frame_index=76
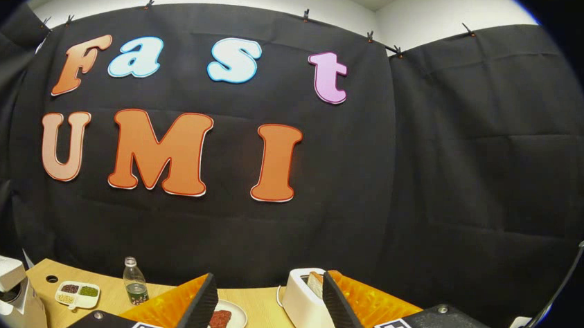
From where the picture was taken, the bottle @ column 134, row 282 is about 0.379m away.
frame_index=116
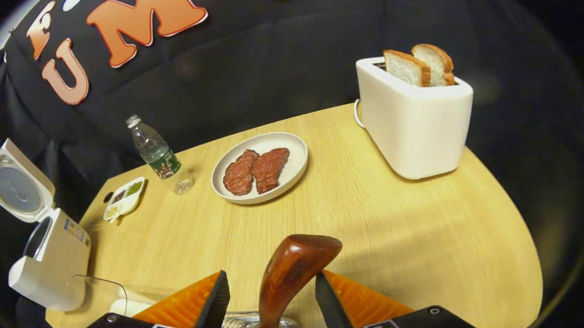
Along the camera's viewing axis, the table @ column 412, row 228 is 0.255m out.
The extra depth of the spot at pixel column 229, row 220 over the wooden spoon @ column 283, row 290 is 0.262m.
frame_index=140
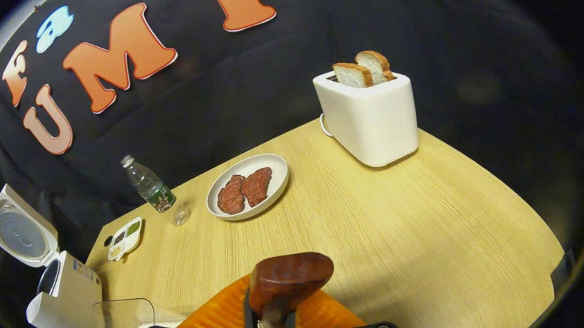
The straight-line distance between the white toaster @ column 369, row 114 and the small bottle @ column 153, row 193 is 0.469m.
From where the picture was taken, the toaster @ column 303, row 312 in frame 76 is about 0.450m away.
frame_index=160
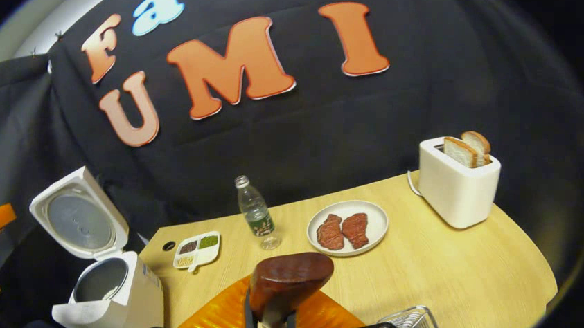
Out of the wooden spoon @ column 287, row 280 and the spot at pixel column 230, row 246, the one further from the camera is the spot at pixel column 230, row 246.
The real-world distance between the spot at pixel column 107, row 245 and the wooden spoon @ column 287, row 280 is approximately 0.584m.
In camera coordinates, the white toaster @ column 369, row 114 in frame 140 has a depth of 0.308m.
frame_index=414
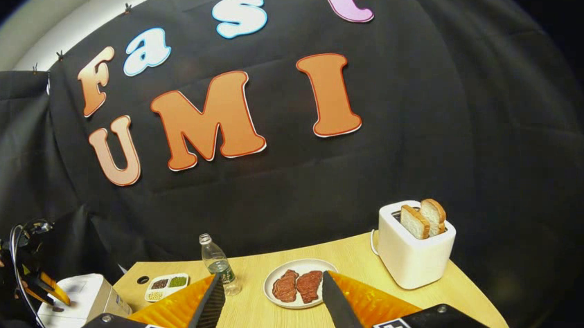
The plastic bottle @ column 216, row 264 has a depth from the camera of 0.493m.
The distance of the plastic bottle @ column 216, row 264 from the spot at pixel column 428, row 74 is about 0.983m.
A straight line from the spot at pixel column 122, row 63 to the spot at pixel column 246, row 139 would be 0.665m long.
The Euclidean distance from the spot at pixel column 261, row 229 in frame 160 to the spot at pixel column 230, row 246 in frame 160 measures 0.169m.
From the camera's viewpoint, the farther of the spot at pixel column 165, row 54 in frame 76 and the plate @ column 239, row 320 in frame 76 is the spot at pixel column 165, row 54 in frame 76.
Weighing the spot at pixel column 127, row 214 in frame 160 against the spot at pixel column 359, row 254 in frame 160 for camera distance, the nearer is the spot at pixel column 359, row 254 in frame 160.
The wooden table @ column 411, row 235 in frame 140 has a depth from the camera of 0.253m.
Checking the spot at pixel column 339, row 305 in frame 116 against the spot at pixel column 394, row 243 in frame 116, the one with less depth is the spot at pixel column 339, row 305 in frame 116.
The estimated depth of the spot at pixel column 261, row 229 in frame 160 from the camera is 0.517m.
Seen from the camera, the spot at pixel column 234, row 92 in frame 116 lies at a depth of 0.596m.
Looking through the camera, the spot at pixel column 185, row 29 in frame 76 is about 0.683m away.
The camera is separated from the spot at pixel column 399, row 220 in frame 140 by 0.282m.
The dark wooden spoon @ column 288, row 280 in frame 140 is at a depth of 0.074m.
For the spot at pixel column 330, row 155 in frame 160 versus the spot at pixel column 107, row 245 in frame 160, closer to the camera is the spot at pixel column 107, row 245 in frame 160.
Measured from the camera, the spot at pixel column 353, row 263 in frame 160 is 0.423m away.
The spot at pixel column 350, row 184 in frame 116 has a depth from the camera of 0.356m.
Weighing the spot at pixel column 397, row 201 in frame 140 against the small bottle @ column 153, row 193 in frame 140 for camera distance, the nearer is the spot at pixel column 397, row 201 in frame 140.
